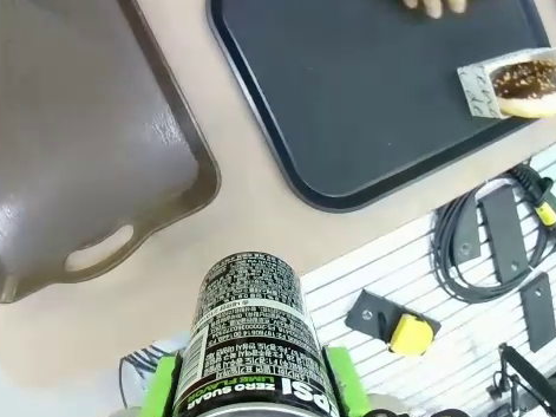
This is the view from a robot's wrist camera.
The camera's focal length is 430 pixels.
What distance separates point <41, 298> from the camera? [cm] 40.7 cm
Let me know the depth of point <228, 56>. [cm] 36.8 cm
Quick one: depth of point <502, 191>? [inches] 23.5 in
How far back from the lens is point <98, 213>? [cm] 39.2 cm
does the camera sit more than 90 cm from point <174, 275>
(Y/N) N
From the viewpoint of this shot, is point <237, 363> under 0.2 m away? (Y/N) Y
